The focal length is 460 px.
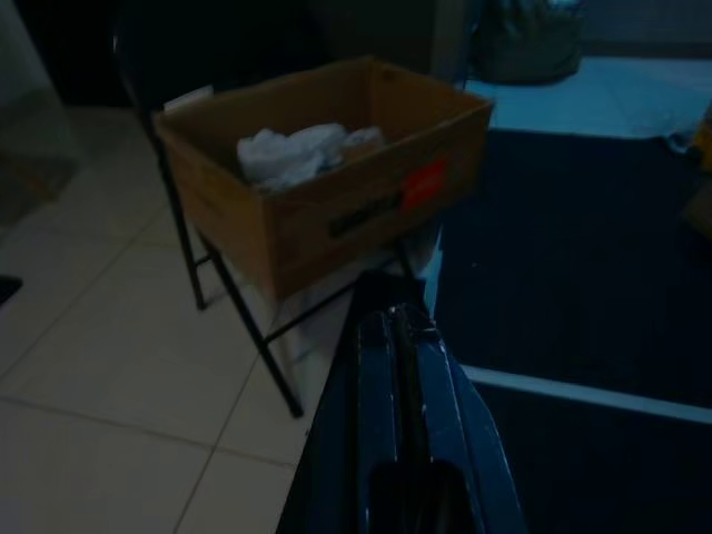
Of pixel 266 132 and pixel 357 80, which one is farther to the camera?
pixel 357 80

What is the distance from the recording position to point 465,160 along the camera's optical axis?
0.747 metres

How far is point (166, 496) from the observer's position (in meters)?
0.821

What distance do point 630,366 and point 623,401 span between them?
0.314 feet

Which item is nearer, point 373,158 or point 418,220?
point 373,158

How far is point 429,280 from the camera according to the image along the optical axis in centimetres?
119.2

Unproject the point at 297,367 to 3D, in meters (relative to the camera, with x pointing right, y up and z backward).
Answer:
(-0.130, -0.224, -1.008)

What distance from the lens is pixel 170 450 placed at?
2.894 ft

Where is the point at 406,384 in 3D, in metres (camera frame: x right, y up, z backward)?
(0.008, -0.020, -0.076)

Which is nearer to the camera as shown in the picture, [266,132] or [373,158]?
[373,158]

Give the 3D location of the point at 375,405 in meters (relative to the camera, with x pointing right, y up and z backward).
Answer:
(0.003, -0.022, -0.072)

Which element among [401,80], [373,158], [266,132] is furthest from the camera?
[401,80]

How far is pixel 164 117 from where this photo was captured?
2.288 ft

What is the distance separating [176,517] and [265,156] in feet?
2.089

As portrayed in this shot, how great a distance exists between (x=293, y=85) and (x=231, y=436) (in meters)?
0.674

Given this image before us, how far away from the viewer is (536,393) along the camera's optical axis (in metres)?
0.923

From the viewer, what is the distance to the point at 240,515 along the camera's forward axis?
791mm

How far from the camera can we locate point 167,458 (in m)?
0.870

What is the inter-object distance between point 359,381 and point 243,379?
97.5cm

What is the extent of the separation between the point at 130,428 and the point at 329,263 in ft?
1.953

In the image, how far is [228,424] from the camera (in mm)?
916

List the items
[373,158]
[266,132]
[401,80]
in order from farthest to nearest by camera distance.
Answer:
[401,80] > [266,132] > [373,158]

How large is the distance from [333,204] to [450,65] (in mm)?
543
